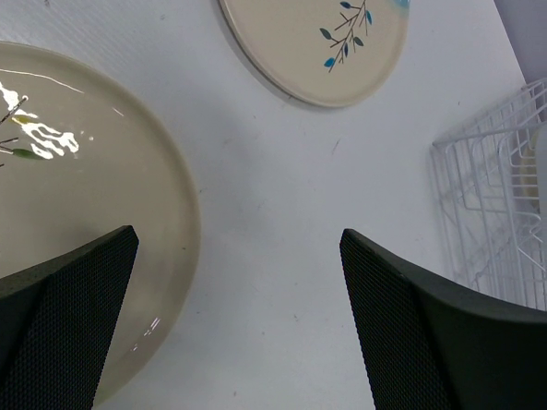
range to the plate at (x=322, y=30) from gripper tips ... 8.3 in
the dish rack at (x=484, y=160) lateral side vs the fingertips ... Right
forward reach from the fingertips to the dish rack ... 9.5 in
